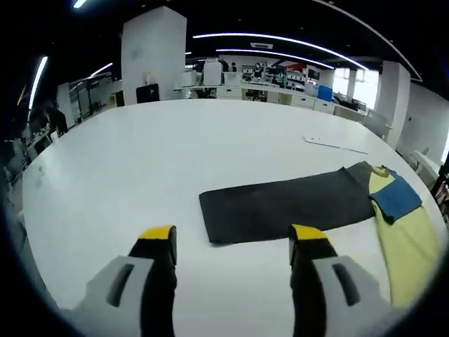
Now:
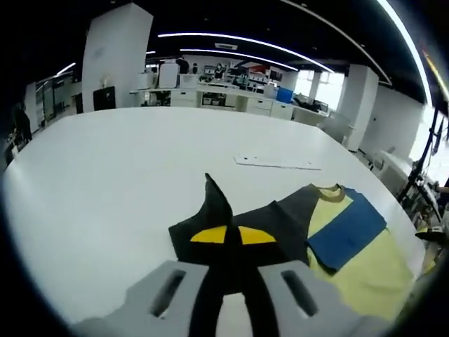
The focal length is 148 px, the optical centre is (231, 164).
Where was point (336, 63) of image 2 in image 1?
[370, 60]
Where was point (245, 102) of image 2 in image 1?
[289, 99]
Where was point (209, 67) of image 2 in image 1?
[246, 67]
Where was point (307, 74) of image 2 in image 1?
[343, 72]
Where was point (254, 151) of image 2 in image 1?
[315, 134]
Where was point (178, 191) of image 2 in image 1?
[267, 155]
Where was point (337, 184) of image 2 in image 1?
[382, 165]
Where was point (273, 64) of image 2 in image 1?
[310, 62]
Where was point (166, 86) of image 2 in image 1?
[211, 83]
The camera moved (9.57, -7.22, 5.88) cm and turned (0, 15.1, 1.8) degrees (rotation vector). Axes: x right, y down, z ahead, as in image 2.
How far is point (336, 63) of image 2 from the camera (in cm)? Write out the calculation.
In image 1: (370, 60)
Lens distortion: too large to triangulate
Estimated depth ~ 325.4 cm
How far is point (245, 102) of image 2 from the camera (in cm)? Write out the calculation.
In image 1: (289, 99)
Lens distortion: too large to triangulate
Estimated depth ~ 220.7 cm
